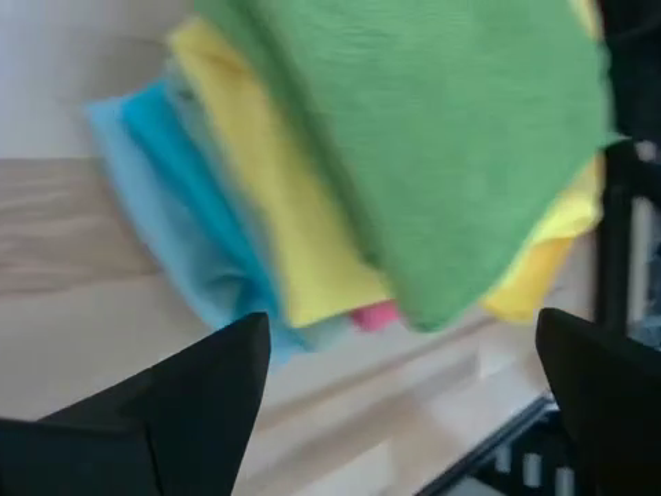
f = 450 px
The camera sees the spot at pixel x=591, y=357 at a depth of 81 mm.
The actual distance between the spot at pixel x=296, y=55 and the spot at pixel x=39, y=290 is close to 123 mm.
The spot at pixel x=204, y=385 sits 74 mm from the camera.
